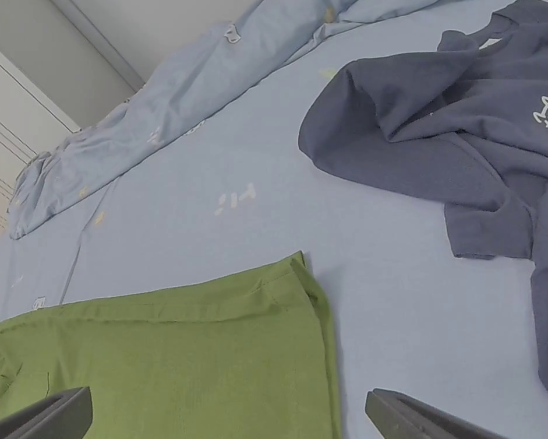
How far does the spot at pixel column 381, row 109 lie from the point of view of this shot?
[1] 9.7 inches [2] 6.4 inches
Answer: [1] 9.7 inches
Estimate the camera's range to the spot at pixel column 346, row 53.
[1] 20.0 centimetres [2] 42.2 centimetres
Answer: [2] 42.2 centimetres
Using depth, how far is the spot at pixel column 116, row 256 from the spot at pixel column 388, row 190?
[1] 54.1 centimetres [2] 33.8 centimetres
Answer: [2] 33.8 centimetres
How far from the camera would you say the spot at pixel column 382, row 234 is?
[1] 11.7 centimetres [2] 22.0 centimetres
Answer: [2] 22.0 centimetres
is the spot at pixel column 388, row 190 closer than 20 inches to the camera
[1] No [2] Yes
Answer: [2] Yes
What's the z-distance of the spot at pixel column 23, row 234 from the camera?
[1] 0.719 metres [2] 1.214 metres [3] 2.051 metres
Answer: [1] 0.719 metres
